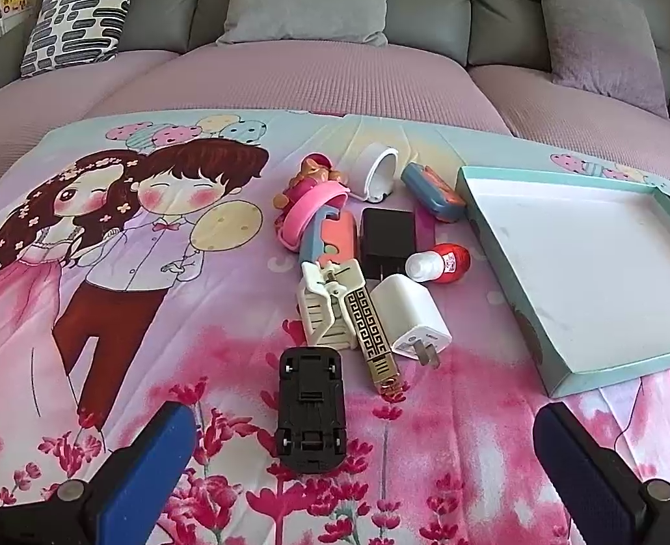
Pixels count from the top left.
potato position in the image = Potato not visible.
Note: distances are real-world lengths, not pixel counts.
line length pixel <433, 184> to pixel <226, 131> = 26.6 centimeters.
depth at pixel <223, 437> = 19.8 centimeters.
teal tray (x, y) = <657, 358>
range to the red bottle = 26.2 centimeters.
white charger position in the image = <416, 323>
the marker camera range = Not in the image.
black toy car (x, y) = <312, 410>
